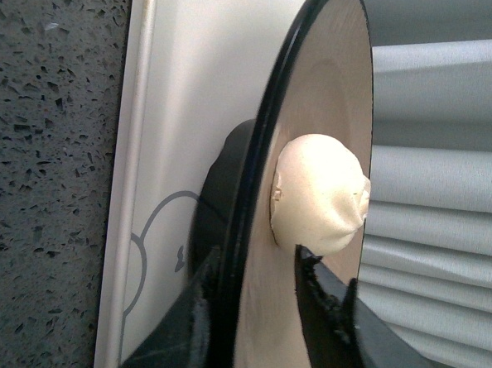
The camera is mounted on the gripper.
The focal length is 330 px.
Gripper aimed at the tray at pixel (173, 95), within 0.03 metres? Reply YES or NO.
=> NO
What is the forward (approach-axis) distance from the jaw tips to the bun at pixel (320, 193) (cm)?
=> 3.8 centimetres.
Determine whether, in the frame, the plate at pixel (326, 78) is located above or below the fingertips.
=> In the frame, the plate at pixel (326, 78) is above the fingertips.
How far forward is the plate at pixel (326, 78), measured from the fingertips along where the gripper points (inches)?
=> The plate at pixel (326, 78) is 3.5 inches ahead.
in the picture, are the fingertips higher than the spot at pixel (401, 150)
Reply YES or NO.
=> NO.
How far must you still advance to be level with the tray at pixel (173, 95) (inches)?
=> Roughly 1.9 inches.
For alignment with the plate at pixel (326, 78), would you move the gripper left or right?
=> Pretty sure it's right.
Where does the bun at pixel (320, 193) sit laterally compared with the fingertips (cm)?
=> Estimate: 3.0 centimetres to the right.
